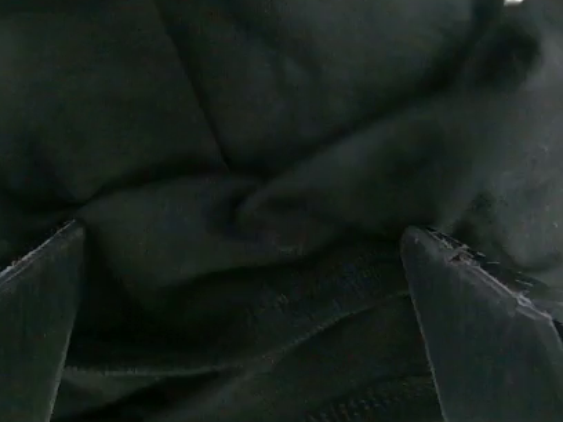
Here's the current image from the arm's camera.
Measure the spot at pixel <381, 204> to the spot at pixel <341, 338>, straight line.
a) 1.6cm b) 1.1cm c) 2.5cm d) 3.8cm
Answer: d
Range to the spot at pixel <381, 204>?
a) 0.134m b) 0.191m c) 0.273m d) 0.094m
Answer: a
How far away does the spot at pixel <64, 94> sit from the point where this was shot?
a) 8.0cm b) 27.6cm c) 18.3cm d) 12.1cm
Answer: d
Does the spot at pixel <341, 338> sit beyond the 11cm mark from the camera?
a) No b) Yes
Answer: b
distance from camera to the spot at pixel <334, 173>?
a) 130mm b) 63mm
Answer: a
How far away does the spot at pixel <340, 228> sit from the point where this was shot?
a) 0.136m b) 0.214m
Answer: a
